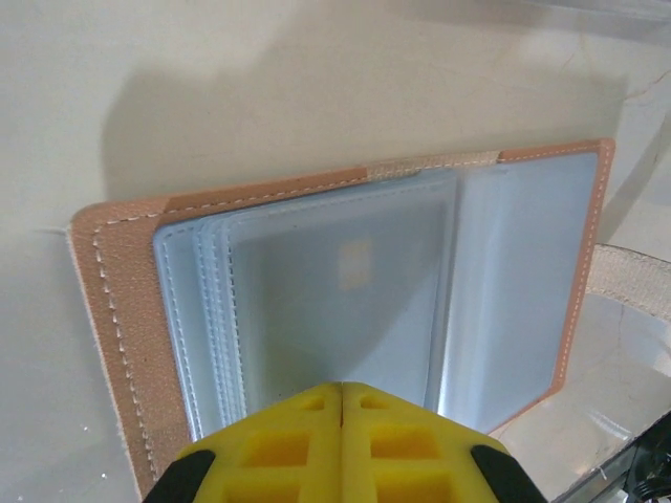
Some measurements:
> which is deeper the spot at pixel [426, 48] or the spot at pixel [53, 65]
The spot at pixel [426, 48]
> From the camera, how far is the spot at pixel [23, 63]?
About 6.0 centimetres
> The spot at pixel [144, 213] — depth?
About 7.1 centimetres
